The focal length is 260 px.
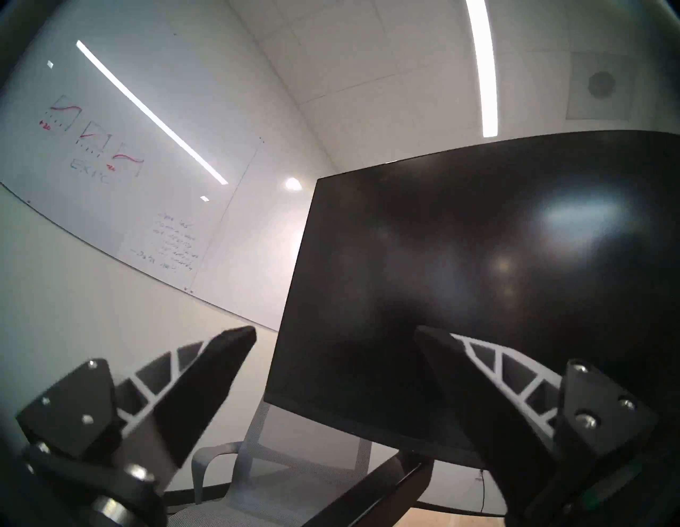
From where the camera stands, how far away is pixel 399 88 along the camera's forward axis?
1955 millimetres

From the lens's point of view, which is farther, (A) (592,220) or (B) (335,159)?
(B) (335,159)

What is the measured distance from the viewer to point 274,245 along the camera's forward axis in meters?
2.006

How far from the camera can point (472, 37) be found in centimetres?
145.5

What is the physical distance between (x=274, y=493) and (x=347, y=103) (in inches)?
104.68

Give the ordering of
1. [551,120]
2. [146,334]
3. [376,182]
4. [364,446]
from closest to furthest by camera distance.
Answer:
[376,182]
[364,446]
[146,334]
[551,120]

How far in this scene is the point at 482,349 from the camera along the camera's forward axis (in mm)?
83

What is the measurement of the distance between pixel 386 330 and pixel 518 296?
0.470ft

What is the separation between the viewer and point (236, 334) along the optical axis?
9.8 cm

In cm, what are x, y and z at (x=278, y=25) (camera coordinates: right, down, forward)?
(-45.3, -179.0, 163.3)

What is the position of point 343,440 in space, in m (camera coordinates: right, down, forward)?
(0.018, 0.672, 0.931)

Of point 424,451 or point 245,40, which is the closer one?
point 424,451

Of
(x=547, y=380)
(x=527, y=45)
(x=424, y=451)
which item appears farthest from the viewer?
(x=527, y=45)

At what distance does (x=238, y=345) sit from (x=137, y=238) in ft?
4.662

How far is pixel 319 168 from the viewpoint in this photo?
8.480 feet

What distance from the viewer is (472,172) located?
34.0 centimetres

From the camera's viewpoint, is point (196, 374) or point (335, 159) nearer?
point (196, 374)

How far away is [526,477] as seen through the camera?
0.048 m

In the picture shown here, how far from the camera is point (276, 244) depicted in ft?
6.688

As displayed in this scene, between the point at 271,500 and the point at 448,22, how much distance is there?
2.747 metres

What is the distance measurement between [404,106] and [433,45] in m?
0.558

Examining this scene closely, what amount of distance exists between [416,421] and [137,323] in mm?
1409

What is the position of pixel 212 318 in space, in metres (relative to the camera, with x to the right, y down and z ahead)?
(-0.776, 0.329, 1.530)
